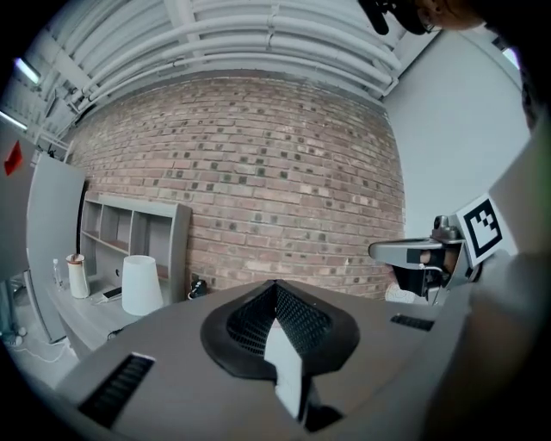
The point at 250,195 — depth? Round it.
Estimated at 62 centimetres.
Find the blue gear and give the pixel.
I don't see a blue gear.
What is the depth value of the point at 326,236? Round it.
About 64 centimetres from the camera.
Point to a brick wall.
257,156
